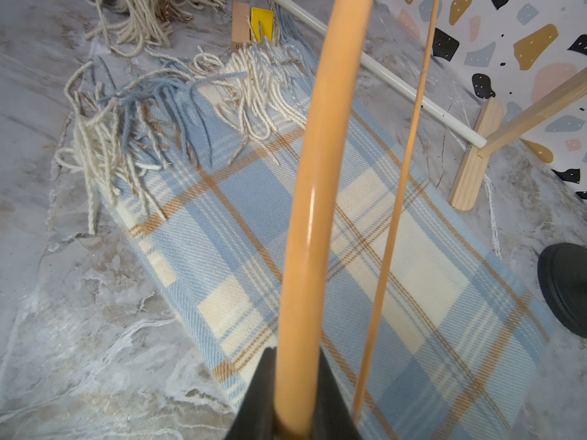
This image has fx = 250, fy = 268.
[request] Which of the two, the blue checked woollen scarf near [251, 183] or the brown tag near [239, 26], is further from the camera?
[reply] The brown tag.
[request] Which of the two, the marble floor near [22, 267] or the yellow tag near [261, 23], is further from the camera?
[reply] The yellow tag.
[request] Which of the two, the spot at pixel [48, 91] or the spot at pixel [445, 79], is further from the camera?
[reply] The spot at pixel [445, 79].
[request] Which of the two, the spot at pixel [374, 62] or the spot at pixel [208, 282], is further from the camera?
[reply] The spot at pixel [374, 62].
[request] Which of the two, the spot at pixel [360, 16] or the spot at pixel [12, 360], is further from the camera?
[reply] The spot at pixel [12, 360].
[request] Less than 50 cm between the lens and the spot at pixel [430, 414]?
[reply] Yes.
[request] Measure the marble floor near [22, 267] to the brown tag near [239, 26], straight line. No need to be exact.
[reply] 35 cm.
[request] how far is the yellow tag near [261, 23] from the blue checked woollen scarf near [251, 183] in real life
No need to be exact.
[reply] 23 cm.
